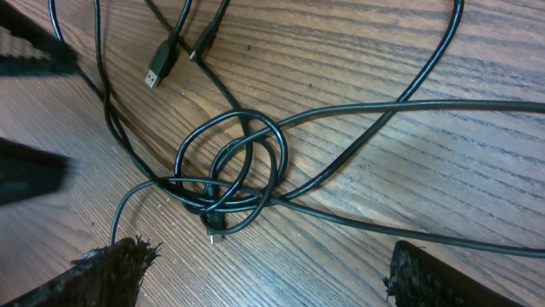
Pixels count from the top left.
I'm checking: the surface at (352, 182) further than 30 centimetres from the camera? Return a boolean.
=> False
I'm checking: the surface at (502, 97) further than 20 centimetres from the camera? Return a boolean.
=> False
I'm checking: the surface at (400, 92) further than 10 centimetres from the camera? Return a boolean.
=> True
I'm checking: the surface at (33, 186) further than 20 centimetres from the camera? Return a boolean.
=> False
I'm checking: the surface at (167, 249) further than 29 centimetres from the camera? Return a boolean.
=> False
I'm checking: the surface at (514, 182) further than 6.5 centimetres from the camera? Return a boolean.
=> True
